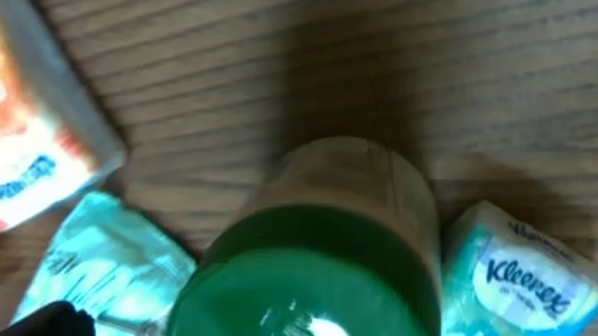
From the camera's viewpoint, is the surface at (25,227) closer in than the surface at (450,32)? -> no
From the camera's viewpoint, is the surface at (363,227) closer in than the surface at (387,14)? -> yes
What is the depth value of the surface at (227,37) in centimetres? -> approximately 19.9 centimeters
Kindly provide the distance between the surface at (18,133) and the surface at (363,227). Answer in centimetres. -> approximately 12.4 centimeters
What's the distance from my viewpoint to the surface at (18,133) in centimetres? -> approximately 19.3 centimeters
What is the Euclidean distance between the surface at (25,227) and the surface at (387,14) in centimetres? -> approximately 17.1 centimeters
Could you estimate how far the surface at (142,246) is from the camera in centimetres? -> approximately 22.1 centimeters
